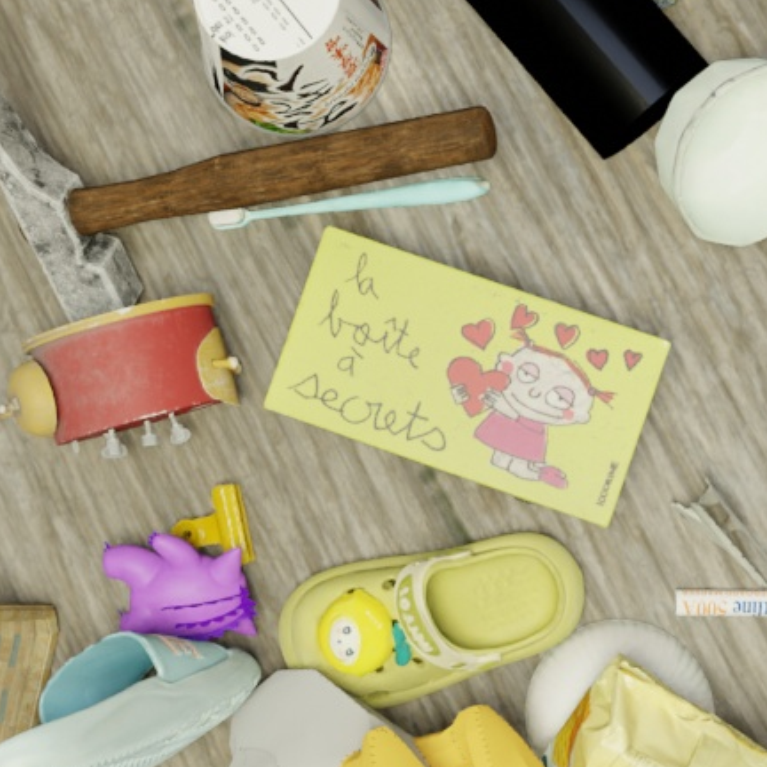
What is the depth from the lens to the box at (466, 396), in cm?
99.6
